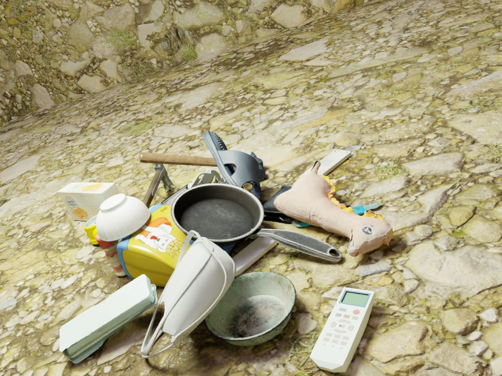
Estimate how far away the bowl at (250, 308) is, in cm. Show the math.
Edge pixels: (279, 274), (229, 343)
Physical span parallel to the image plane: about 14.1 cm
Span in the image = sqrt((279 - 229)^2 + (343 - 274)^2) = 85 px
Focal length: about 480 px
Depth = focal length * physical span / span in the image = 480 * 14.1 / 85 = 79.6 cm
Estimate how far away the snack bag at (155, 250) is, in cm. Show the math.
Edge pixels: (160, 204), (134, 277)
Physical span parallel to the image plane: about 16.2 cm
Span in the image = sqrt((160 - 134)^2 + (277 - 204)^2) = 77 px
Depth = focal length * physical span / span in the image = 480 * 16.2 / 77 = 101.0 cm
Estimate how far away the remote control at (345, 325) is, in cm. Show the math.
Edge pixels: (362, 289), (325, 370)
Physical span parallel to the image plane: about 12.9 cm
Span in the image = sqrt((362 - 325)^2 + (370 - 289)^2) = 89 px
Depth = focal length * physical span / span in the image = 480 * 12.9 / 89 = 69.6 cm
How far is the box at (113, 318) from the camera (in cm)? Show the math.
Edge pixels: (61, 352), (152, 283)
Physical span parallel to the image plane: about 20.8 cm
Span in the image = sqrt((152 - 61)^2 + (352 - 283)^2) = 114 px
Depth = focal length * physical span / span in the image = 480 * 20.8 / 114 = 87.6 cm
